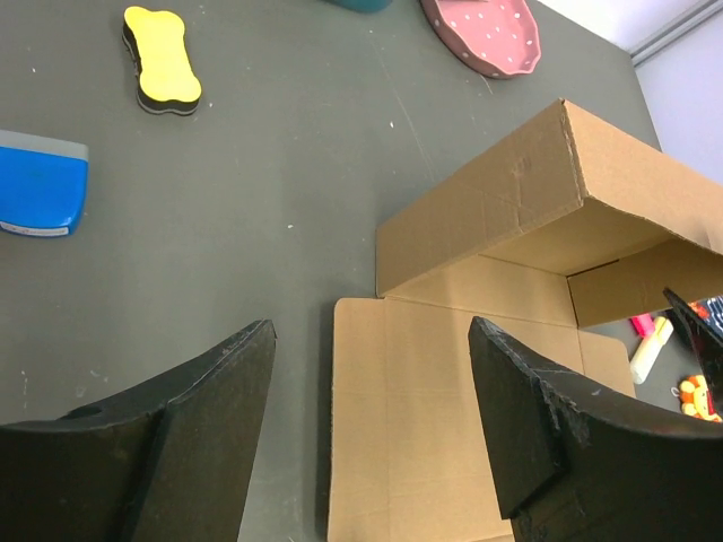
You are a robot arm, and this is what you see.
Behind the spot at x=146, y=427, at a greater camera distance, sits the spot at x=118, y=299, by 7.4 inches.
The estimated depth of the spot at x=697, y=111 from the camera is 29.9 inches.
The camera sees the spot at x=480, y=297 at a depth of 16.2 inches.
For the spot at x=285, y=451 versus the spot at x=699, y=274, the deeper object is the spot at x=699, y=274.
In this image, the depth of the spot at x=589, y=85 is roughly 26.6 inches.
The real-world distance between the spot at x=285, y=451 and the spot at x=697, y=111 is approximately 34.8 inches.
The real-world distance between the spot at x=699, y=274 and the spot at x=118, y=299 is approximately 17.6 inches.
Going straight from the spot at x=480, y=297 to the spot at x=146, y=427 covers 14.6 inches.
